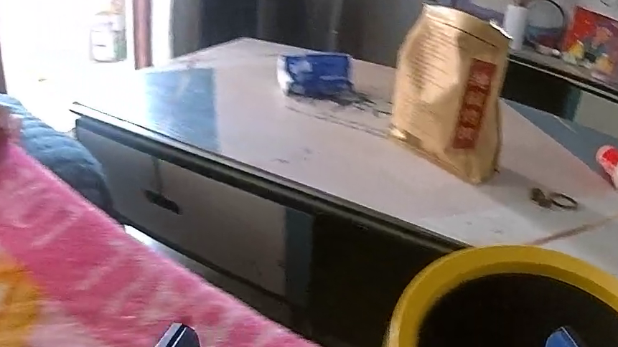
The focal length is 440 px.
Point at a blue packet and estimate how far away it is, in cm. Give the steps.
Pixel: (316, 74)
Edges: (277, 74), (350, 74)
Apparent size = 350 - 277 = 73 px
Actual size ≈ 16.1 cm
Depth = focal length × actual size / apparent size = 440 × 16.1 / 73 = 97.0 cm
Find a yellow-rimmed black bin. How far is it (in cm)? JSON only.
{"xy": [542, 257], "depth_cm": 40.7}
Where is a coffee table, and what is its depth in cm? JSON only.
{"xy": [305, 164], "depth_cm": 67.4}
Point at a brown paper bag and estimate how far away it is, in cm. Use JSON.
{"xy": [452, 100], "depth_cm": 64.2}
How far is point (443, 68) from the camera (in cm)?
64.5
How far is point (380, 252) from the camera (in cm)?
60.8
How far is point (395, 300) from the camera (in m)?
0.643
